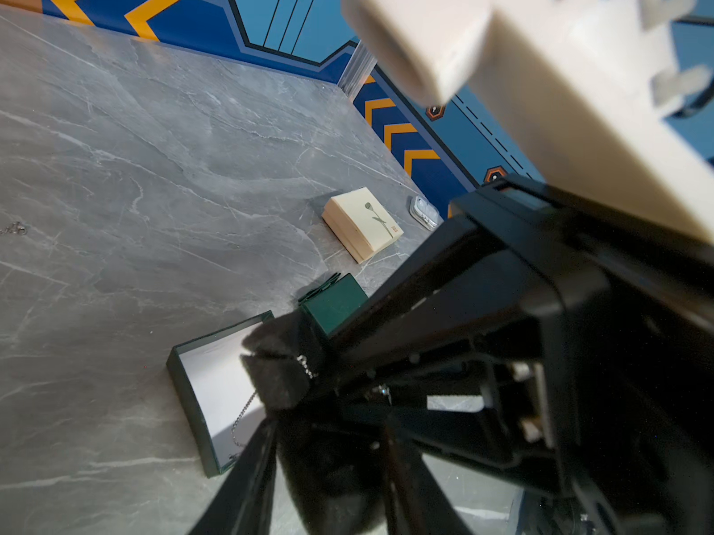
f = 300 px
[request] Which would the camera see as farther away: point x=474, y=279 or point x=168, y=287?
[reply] point x=168, y=287
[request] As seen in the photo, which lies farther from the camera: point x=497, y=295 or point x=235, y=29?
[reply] point x=235, y=29
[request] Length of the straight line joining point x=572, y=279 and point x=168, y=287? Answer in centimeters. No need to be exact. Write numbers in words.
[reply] twenty-seven centimetres
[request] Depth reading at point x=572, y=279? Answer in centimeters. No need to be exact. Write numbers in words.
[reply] seven centimetres
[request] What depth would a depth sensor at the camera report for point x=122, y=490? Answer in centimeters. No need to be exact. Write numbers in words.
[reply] seventeen centimetres
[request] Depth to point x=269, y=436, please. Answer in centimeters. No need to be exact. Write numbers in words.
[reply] eight centimetres
